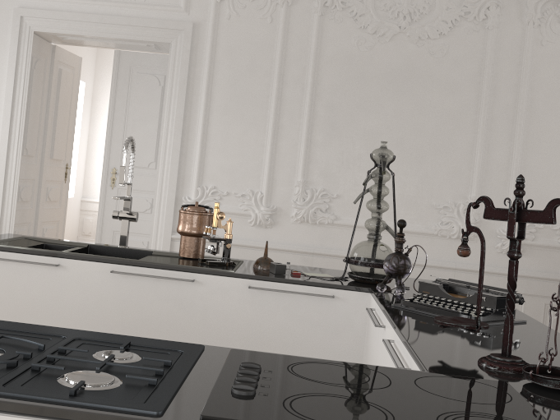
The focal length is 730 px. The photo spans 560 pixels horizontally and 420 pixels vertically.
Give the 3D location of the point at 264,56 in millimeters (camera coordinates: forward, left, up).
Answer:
(6077, 132, 1293)

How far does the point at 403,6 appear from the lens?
19.7 feet

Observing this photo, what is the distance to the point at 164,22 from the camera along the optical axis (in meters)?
6.05

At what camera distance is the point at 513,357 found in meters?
1.85

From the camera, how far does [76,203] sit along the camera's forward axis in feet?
36.7

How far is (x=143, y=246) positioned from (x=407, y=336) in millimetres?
4869

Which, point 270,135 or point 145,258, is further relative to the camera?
point 270,135

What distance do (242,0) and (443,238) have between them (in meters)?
2.60

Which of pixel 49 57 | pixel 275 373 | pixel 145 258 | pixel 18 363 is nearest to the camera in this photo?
pixel 18 363

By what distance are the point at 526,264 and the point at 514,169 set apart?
30.7 inches

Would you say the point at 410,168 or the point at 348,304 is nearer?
the point at 348,304

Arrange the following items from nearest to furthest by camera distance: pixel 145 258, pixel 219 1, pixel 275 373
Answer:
1. pixel 275 373
2. pixel 145 258
3. pixel 219 1

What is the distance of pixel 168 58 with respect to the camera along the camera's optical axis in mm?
6670

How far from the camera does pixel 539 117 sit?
6.02 meters

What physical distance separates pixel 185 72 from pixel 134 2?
0.75m

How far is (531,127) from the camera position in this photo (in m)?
6.02

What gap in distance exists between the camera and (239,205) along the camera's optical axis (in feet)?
20.0

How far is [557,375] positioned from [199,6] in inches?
197

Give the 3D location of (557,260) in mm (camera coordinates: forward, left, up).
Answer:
(6041, -2255, -405)

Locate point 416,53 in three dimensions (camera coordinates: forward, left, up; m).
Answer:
(6.04, -1.13, 1.30)

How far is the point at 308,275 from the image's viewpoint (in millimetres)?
3304

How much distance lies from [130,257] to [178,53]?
284 cm

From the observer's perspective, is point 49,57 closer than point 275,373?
No
